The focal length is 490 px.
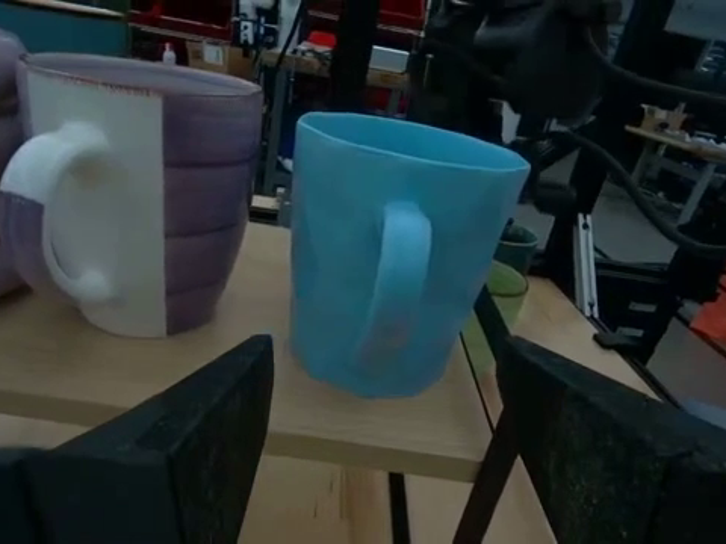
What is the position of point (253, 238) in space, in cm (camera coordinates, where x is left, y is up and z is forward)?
(7.0, 2.2, 31.1)

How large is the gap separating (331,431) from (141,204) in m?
0.104

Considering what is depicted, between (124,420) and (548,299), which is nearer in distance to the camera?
(124,420)

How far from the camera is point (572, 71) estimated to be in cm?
29.5

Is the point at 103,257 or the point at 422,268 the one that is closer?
the point at 422,268

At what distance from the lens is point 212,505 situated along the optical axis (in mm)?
70

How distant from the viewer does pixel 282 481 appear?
0.321m

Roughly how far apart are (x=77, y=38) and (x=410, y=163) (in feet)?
0.656

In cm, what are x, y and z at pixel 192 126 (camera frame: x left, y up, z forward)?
(5.6, 4.8, 16.0)

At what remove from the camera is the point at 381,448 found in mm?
175

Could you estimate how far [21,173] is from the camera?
13.3 centimetres

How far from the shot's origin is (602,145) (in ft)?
2.137

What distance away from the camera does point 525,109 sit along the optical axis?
0.303 m

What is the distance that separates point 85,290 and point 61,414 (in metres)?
0.045

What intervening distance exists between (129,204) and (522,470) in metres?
0.340

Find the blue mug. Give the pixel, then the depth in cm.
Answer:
(390, 248), 13.7 cm

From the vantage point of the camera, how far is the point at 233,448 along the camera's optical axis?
0.078m

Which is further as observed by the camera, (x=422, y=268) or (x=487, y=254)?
(x=487, y=254)
